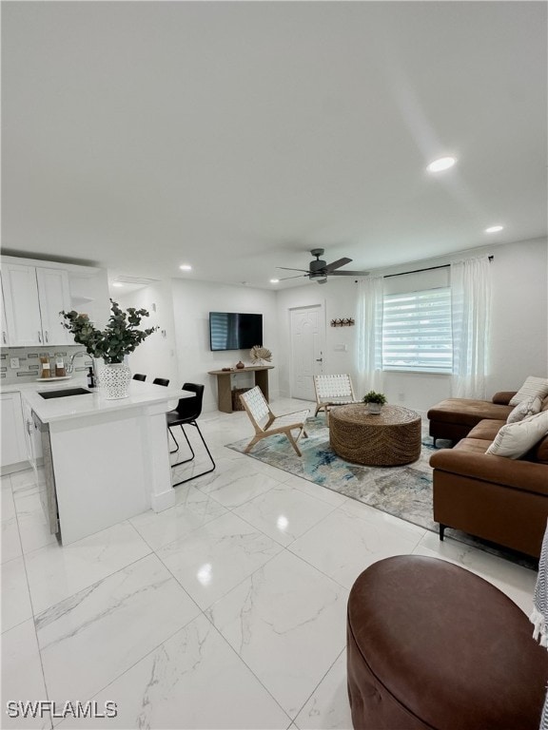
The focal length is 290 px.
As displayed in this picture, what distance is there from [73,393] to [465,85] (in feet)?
12.8

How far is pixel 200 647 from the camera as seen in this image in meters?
1.35

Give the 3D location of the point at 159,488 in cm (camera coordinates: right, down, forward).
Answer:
(-95, 102, 245)

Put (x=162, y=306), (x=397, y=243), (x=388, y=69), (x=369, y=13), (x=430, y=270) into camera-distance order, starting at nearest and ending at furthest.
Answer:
(x=369, y=13) → (x=388, y=69) → (x=397, y=243) → (x=430, y=270) → (x=162, y=306)

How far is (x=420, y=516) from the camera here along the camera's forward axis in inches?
89.0

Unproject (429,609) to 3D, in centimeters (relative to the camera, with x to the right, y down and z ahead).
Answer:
(51, 80, 96)

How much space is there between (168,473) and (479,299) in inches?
178

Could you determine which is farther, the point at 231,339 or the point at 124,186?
the point at 231,339

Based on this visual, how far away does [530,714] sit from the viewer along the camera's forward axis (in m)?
0.71

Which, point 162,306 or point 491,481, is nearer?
point 491,481

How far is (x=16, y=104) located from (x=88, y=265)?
309 centimetres

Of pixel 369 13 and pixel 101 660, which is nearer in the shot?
pixel 369 13

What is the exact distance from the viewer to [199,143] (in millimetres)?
1746

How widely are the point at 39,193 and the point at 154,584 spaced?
9.29 ft

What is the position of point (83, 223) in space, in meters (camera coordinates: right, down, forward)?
(-1.82, -1.35, 2.81)

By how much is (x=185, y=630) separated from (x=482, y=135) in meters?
3.13

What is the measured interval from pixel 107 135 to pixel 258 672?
9.05ft

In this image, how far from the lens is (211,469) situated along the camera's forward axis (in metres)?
3.18

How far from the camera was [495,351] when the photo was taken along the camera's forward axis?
13.6 ft

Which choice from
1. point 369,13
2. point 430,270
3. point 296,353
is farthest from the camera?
point 296,353

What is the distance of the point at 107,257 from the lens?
153 inches

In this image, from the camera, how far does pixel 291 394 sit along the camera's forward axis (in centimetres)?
696

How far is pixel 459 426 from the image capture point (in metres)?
3.42
